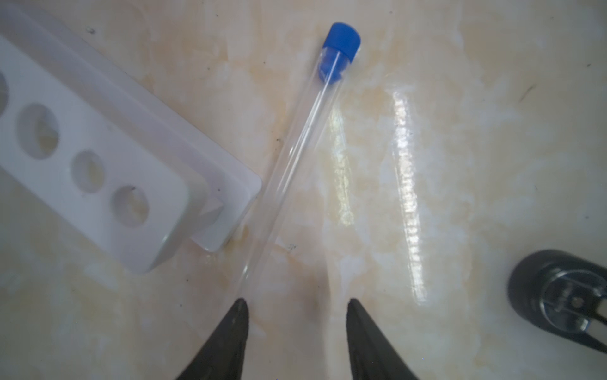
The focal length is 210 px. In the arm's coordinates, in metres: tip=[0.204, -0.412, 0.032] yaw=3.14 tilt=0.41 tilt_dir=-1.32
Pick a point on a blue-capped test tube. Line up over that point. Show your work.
Blue-capped test tube: pixel (342, 42)
Where the gripper would land: (298, 283)
Gap right in the image ≈ 0.021 m
Gap up in the image ≈ 0.113 m
Image right, in the arm's axes = (cos(yaw), sin(yaw)) = (cos(3.14), sin(3.14)) = (-1.000, 0.002)
Image up, in the arm's axes = (-sin(yaw), cos(yaw)) = (-0.002, -1.000)
Move = gap right × image right + gap up × image up = 0.021 × (-1.000, 0.002) + 0.113 × (-0.002, -1.000) = (-0.021, -0.113) m
Target = tip + move = (0.204, -0.412) + (-0.021, -0.113) = (0.183, -0.525) m
Length of the move = √((-0.021)² + (-0.113)²) = 0.115 m
Already lined up (within 0.02 m)? 0.115 ≥ 0.02, so no
